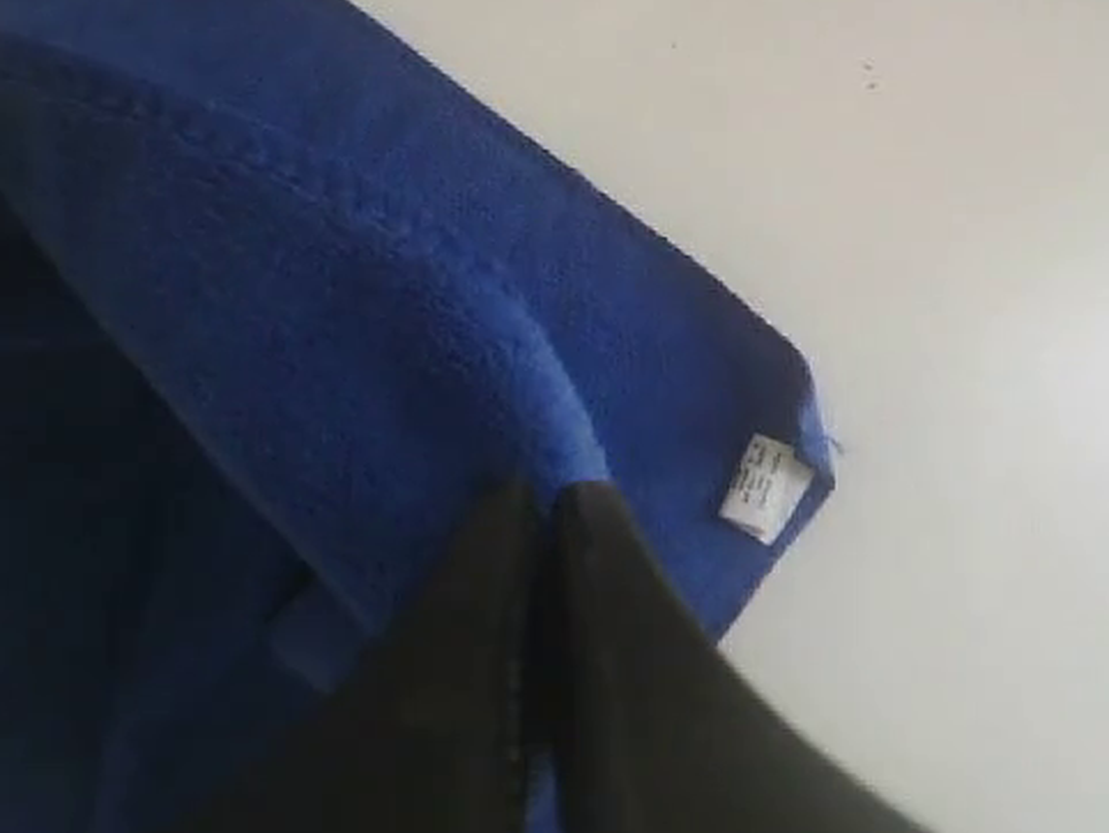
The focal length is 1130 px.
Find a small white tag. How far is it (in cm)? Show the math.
Position in the image: (769, 482)
Endpoints: (742, 527), (788, 447)
Size in the image = √((788 - 742)² + (527 - 447)²) = 92 px
Actual size ≈ 2.7 cm
Distance = focal length · actual size / size in the image = 1130 · 2.7 / 92 = 33.2 cm
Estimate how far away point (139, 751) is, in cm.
29.5
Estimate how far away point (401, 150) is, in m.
0.35
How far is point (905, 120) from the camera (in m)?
0.37
